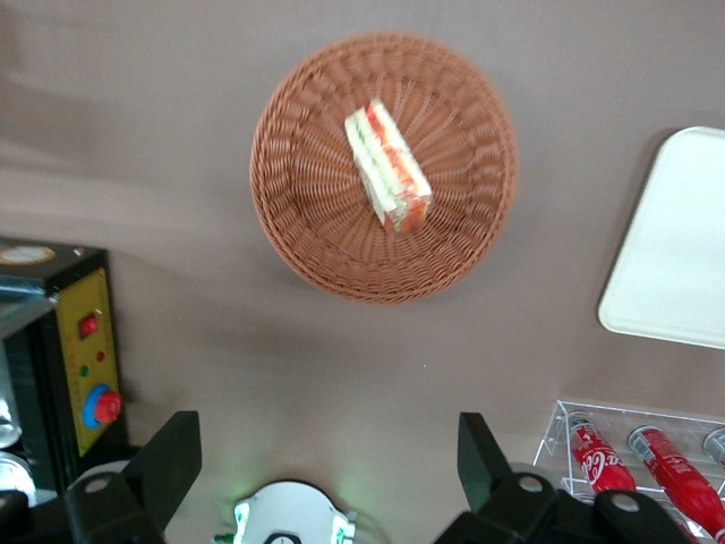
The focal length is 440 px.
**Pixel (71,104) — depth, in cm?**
Estimated at 51.9 centimetres.

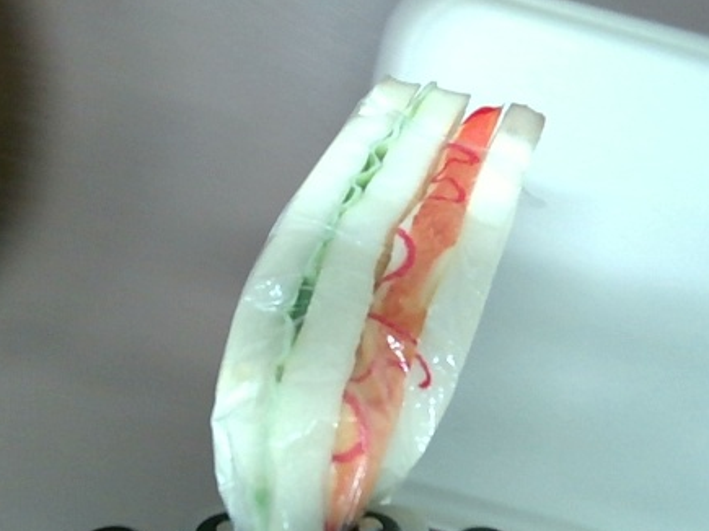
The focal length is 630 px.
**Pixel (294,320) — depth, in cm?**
Estimated at 11.7 centimetres.

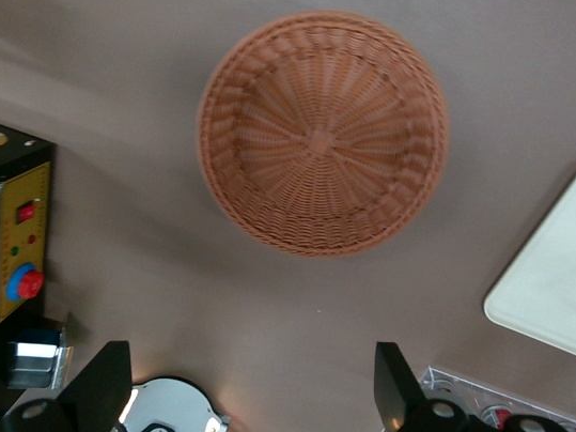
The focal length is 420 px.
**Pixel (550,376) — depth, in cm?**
Estimated at 65.2 centimetres.

